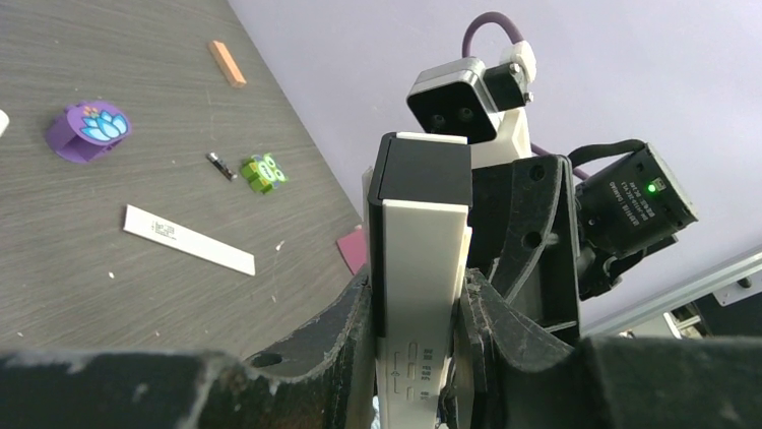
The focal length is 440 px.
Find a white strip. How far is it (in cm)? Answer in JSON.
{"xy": [150, 227], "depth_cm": 42.2}
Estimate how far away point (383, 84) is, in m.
0.848
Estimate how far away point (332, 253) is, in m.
0.703
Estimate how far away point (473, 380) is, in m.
0.081
